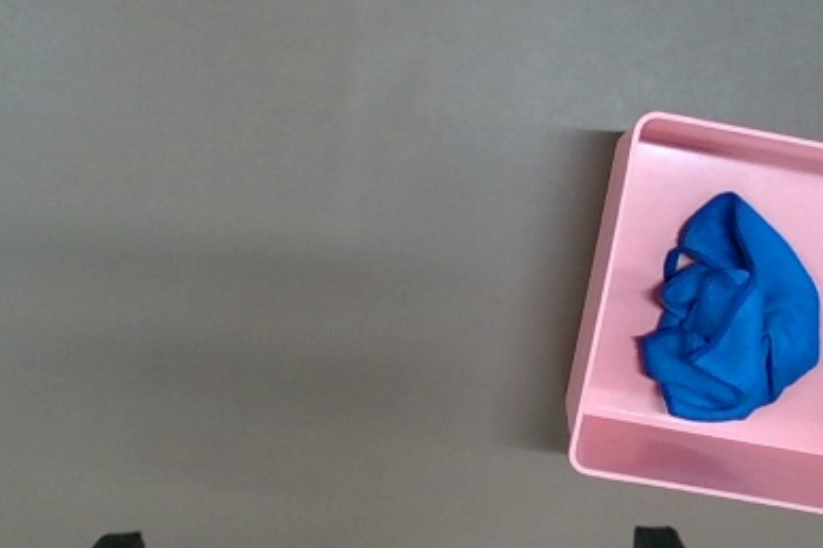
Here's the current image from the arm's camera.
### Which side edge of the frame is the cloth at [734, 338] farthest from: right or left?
left

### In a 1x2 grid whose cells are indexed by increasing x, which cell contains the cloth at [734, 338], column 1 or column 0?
column 1

